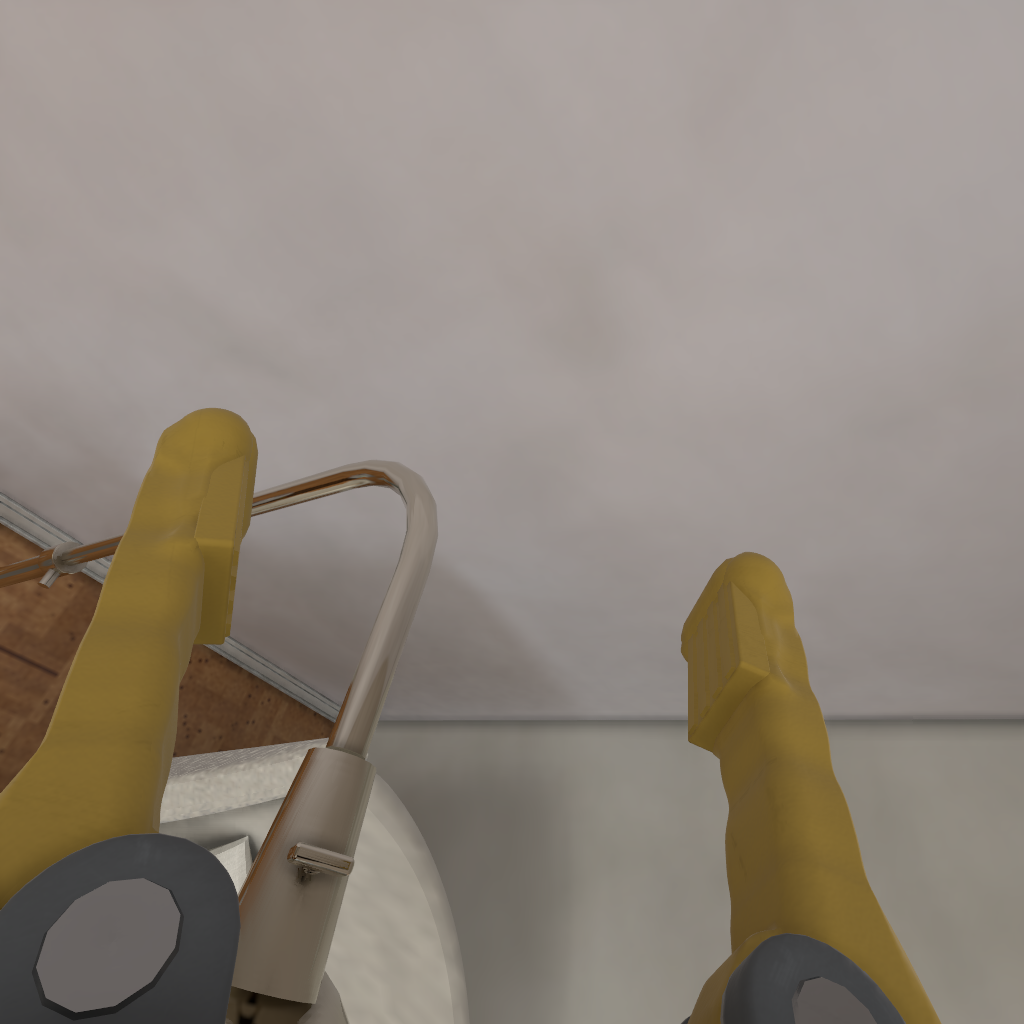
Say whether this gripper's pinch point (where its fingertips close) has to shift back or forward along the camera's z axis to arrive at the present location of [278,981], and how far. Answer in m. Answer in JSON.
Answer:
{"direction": "forward", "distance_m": 0.073}

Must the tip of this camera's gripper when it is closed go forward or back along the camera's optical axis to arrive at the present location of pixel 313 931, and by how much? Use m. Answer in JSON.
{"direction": "forward", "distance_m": 0.086}

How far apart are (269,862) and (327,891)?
0.98 inches

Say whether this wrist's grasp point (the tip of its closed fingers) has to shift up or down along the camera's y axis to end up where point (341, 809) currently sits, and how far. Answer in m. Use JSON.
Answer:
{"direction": "down", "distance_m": 0.116}

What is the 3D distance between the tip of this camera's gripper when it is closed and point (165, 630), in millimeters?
72

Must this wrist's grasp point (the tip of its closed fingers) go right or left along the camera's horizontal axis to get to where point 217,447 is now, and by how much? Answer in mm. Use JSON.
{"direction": "left", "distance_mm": 48}

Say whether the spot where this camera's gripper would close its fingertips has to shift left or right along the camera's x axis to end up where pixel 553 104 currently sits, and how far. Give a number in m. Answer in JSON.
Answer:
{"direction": "right", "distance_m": 0.040}

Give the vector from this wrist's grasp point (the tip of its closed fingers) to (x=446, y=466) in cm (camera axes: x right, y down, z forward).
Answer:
(-9.3, -7.4, 76.6)

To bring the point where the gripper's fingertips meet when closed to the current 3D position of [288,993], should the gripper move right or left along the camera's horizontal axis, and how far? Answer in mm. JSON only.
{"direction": "left", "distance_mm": 73}

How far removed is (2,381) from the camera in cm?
96.4

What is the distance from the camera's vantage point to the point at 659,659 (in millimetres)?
1235

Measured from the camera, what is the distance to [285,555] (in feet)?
3.999

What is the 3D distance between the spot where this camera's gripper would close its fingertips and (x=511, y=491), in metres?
0.781

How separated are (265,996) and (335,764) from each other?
0.078 m

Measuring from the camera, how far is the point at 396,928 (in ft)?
2.854

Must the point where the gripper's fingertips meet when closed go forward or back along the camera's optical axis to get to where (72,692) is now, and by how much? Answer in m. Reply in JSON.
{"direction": "back", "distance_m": 0.071}

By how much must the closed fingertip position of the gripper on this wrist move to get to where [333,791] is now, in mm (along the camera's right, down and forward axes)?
(-69, 110, 113)

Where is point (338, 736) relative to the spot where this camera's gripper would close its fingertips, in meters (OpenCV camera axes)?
(-0.073, 0.095, 0.134)

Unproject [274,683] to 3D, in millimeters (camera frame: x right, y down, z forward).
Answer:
(-716, 517, 1815)
